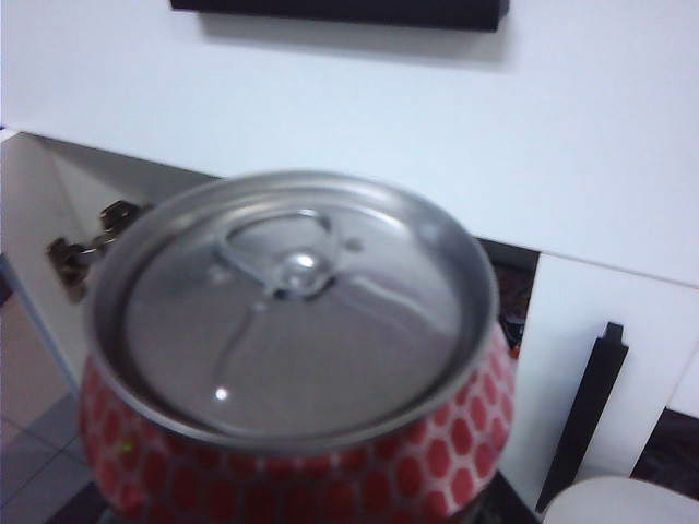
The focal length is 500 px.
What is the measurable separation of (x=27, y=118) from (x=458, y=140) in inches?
11.67

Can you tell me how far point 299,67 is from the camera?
0.22m

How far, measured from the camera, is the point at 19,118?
0.34 meters

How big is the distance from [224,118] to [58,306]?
30.8cm

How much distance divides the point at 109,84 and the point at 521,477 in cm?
33.4

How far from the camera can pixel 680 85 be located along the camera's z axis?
0.516 feet

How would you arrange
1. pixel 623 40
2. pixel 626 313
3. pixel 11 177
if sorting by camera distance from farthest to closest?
pixel 11 177
pixel 626 313
pixel 623 40

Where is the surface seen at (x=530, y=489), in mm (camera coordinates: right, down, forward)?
(107, 141, 307)

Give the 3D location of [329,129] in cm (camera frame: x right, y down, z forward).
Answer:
(-1.2, -6.0, 22.8)

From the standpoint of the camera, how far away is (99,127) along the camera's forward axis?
1.000ft

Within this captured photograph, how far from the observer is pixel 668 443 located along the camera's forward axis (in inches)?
9.61

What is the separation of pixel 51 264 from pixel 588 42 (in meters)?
0.45

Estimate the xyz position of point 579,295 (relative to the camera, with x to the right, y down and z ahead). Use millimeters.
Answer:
(97, 15, 217)

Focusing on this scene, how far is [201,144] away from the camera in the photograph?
0.27m

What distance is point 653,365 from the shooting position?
0.719 ft

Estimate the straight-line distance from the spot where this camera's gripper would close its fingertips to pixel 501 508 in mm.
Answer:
36

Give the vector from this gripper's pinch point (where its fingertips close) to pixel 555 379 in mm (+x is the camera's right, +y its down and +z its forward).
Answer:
(109, 22, 154)

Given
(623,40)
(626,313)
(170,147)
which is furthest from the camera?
(170,147)

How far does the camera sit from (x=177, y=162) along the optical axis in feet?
0.95

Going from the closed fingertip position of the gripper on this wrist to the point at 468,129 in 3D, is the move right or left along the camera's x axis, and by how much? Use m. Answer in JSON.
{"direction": "right", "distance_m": 0.054}

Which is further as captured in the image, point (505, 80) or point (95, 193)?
point (95, 193)

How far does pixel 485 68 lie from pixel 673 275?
10.7 centimetres

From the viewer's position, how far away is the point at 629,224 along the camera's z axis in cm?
18.9

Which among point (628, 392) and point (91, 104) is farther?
point (91, 104)

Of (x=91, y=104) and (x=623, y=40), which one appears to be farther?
(x=91, y=104)

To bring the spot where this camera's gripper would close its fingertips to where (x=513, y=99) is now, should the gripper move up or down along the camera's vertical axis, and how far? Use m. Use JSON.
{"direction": "up", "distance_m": 0.096}

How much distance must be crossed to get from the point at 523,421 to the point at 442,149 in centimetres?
16.4
